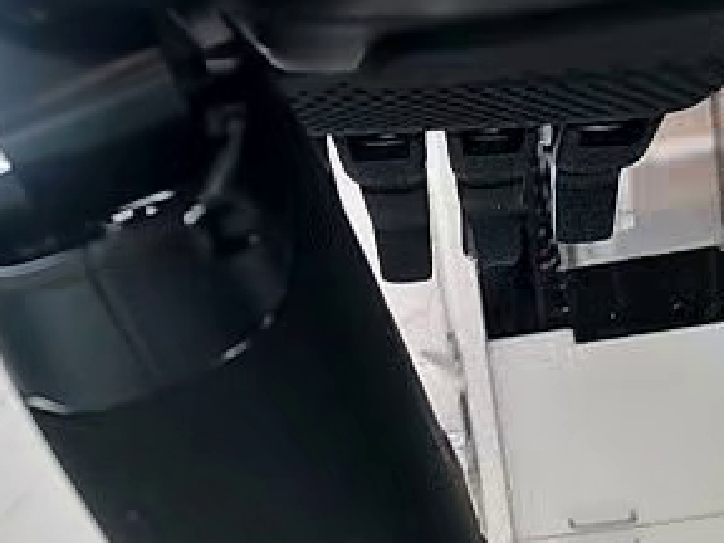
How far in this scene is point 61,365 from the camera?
64mm

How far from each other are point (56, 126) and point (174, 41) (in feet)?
0.038

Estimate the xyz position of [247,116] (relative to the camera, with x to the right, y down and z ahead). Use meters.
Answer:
(-0.010, -0.013, 0.065)

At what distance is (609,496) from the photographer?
1.454m

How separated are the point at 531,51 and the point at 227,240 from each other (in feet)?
0.095

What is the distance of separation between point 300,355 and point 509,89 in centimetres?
3.5

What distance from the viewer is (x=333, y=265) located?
0.069 metres

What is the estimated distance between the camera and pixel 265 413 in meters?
0.066

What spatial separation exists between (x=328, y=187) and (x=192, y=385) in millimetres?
22

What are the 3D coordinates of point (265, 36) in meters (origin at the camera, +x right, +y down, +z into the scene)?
(-0.008, -0.018, 0.060)

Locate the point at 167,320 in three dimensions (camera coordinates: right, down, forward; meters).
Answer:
(-0.016, 0.004, 0.063)

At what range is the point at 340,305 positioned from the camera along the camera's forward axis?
70 millimetres

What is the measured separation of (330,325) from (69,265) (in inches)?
0.88

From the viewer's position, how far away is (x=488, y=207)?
0.169 metres

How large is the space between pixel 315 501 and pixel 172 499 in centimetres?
1.3

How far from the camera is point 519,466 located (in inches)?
57.48

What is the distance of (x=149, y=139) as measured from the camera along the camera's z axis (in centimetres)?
6.2

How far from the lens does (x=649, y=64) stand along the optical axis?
6.5 cm
